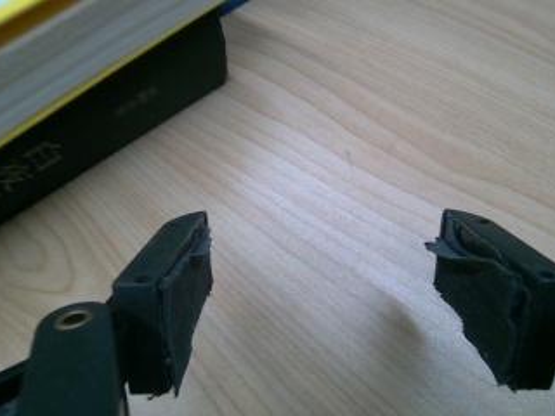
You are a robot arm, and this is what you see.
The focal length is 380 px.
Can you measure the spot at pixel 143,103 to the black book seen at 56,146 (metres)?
0.034 metres
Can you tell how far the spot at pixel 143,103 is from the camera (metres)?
0.145 metres
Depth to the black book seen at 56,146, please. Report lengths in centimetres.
13.0 centimetres
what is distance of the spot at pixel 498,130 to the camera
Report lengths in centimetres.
15.3 centimetres
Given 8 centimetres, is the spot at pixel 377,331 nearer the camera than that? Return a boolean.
false
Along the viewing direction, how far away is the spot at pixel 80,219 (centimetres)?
13.8 centimetres
